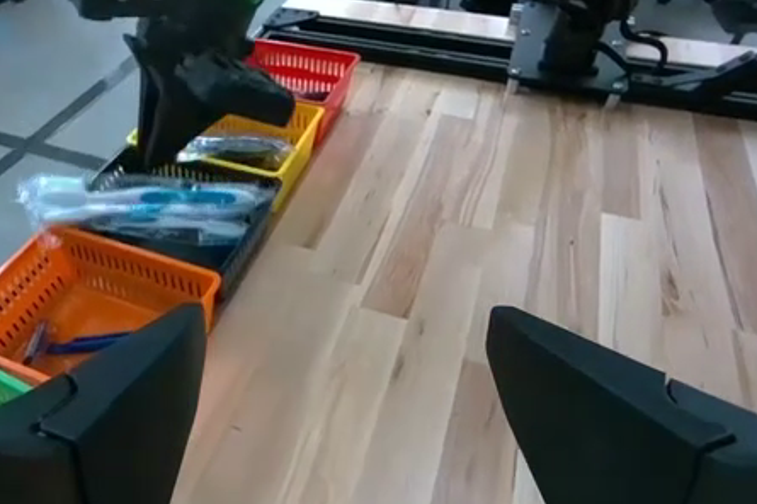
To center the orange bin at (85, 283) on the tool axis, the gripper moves 18 centimeters to the left and 12 centimeters down.
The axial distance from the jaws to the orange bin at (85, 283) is 31 centimeters.
